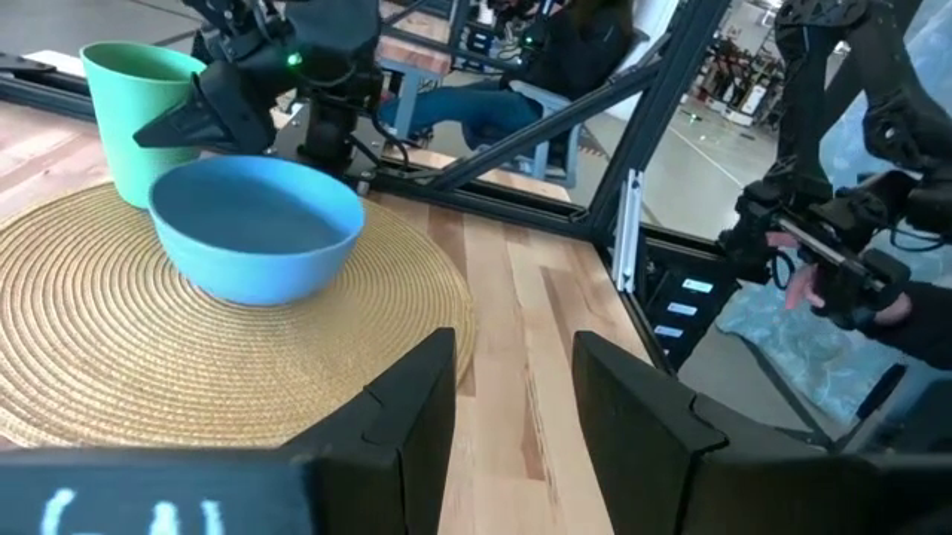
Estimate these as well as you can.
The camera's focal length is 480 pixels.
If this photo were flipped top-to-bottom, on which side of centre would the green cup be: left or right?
Left
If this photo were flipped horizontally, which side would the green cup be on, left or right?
Right
